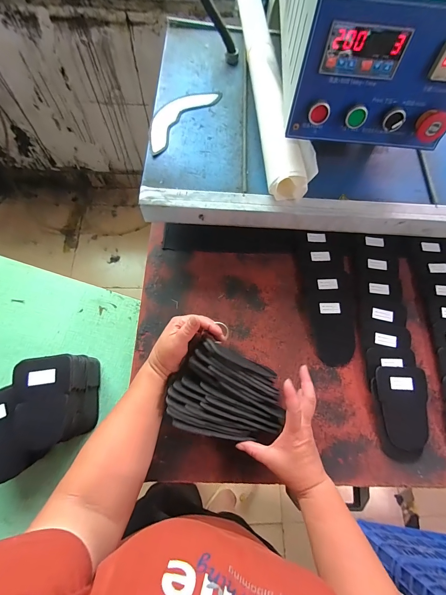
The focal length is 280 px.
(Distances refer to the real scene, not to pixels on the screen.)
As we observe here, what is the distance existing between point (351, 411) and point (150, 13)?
3.998ft

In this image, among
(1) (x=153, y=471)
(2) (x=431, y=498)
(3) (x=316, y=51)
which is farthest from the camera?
(2) (x=431, y=498)

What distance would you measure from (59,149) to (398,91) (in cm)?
148.4

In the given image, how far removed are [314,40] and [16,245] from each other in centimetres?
165.1

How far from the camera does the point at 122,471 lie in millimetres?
348

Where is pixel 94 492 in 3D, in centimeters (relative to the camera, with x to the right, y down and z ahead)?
(-15.2, 23.1, 32.9)

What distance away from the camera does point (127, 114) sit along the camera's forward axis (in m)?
1.194

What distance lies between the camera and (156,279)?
0.557 meters

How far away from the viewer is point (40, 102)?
1.125 m

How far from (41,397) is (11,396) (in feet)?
0.199

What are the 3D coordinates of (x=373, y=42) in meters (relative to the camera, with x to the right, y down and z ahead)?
(0.179, -0.302, 0.330)

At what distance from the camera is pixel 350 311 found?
544mm

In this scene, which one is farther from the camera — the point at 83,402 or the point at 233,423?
the point at 83,402

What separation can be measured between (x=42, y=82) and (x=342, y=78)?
3.995 feet

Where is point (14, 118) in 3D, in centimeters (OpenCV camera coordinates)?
(-89.7, -76.7, 119.4)

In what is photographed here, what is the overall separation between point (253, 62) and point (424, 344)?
0.637 metres

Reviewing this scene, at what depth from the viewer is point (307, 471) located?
1.224 ft

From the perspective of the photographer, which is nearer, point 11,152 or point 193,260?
point 193,260

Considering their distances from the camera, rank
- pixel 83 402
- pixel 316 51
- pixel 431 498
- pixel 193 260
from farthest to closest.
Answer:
pixel 431 498 → pixel 193 260 → pixel 83 402 → pixel 316 51

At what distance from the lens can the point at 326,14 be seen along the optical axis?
1.028ft

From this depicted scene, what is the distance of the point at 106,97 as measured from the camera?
1.124 m

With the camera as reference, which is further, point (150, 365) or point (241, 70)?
point (241, 70)

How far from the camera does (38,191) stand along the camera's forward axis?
154.3 centimetres
